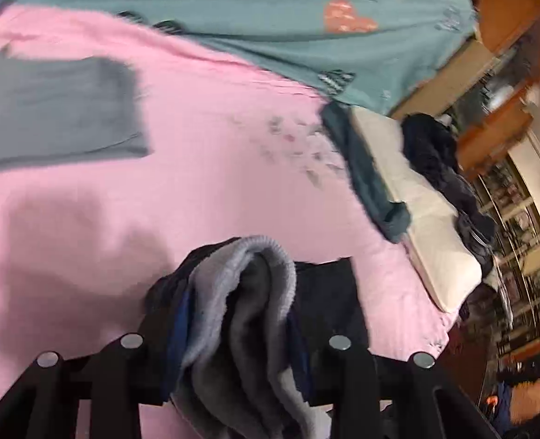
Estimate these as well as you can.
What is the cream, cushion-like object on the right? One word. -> Pillow
Who's farther from the camera here, pixel 210,144 or the spot at 248,338? -> pixel 210,144
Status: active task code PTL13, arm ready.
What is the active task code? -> PTL13
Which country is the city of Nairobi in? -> Kenya
I'd like the distance from the camera to the pink bed sheet at 24,269. I need it in centimetres. Round it. -> 18
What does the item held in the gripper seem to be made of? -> It seems to be made of soft fabric.
Range to pixel 98,159? I need it in centimetres. Round it. -> 28
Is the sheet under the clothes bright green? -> No, it's pink.
